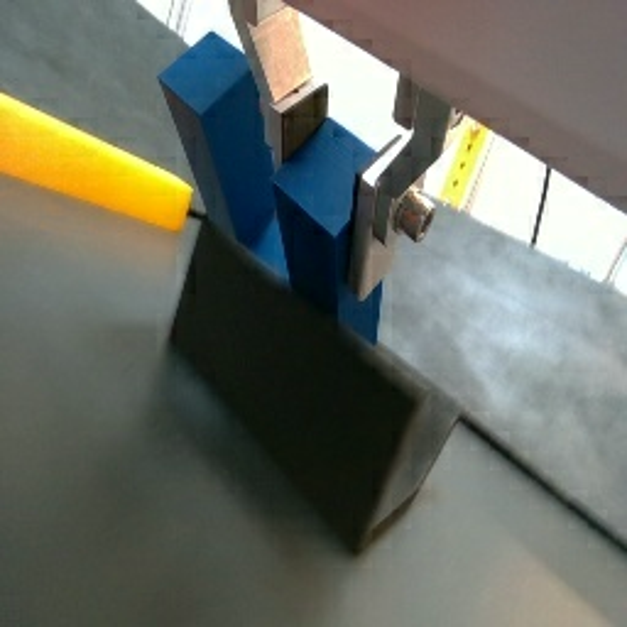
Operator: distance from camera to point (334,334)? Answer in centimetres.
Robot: about 13.7 centimetres
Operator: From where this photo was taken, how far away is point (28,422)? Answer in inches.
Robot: about 4.2 inches
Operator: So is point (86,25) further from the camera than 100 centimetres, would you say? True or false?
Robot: false
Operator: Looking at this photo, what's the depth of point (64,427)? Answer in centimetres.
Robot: about 11.3 centimetres
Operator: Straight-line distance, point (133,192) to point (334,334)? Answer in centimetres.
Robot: about 28.2 centimetres
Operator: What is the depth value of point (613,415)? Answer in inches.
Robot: about 12.3 inches
